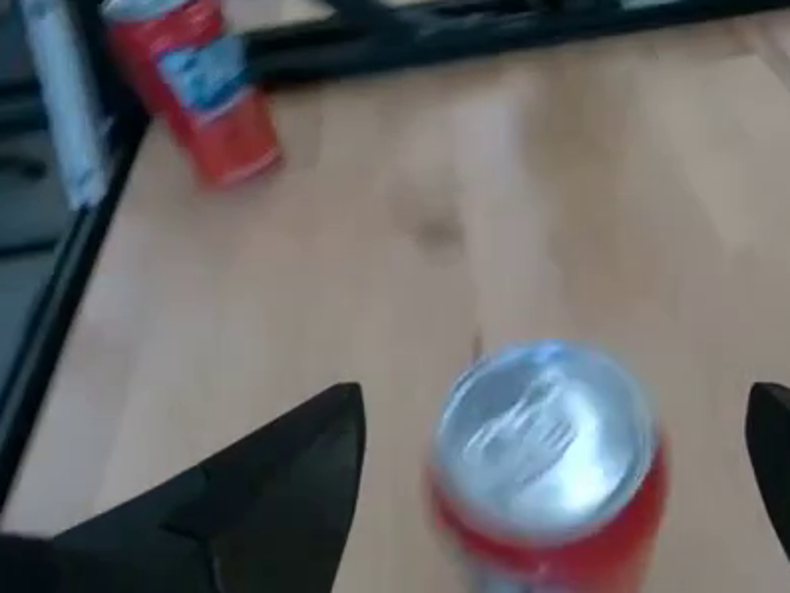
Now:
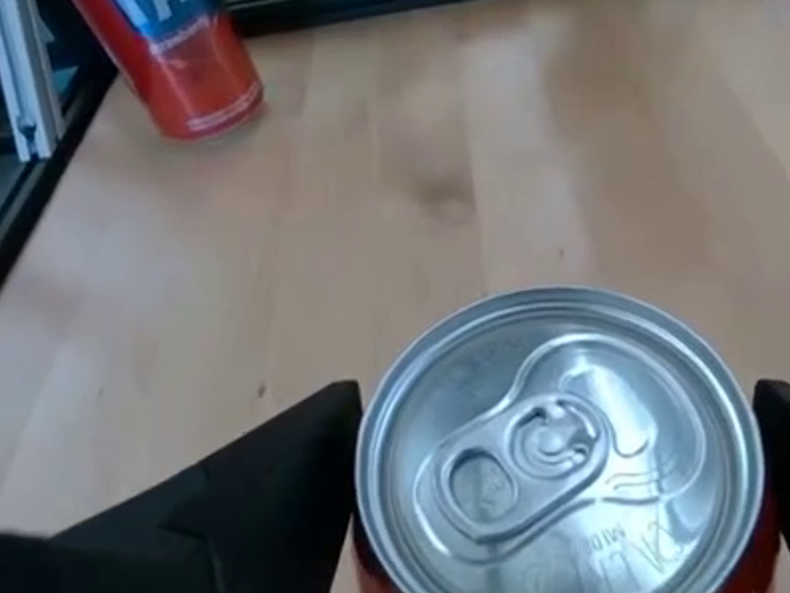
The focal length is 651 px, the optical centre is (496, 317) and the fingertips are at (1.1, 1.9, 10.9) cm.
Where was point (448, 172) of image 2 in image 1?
[441, 214]
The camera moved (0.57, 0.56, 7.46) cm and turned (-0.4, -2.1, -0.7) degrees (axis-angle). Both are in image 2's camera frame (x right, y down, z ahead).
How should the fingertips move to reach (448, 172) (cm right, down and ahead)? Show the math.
Same point in image 1: (441, 214)
Lens distortion: small
With the camera's turn undone = (441, 214) rotated by (0.4, 2.1, 0.7) degrees = (466, 209)
Shift in y = 209 - 172 = 37 px
Pixels from centre = 209 - 317 = -108 px
Depth = (focal length × move down - pixels from centre × move ahead) / shift = (651 × 0.56 - (-108) × 7.46) / 37 = (364.56 - (-805.68)) / 37 = 1170.24 / 37 = 31.6 cm
Right of the camera = (x - centre x) × depth / focal length = (448 - 496) × 31.6 / 651 = -2.3 cm
Down from the camera = (y - centre y) × depth / focal length = (172 - 317) × 31.6 / 651 = -7.0 cm
From the fingertips = (right, down, depth) - fingertips = (-2.3, -7.0, 31.6) - (1.1, 1.9, 10.9) = (-3.4, -8.9, 20.7) cm
Between the fingers? no
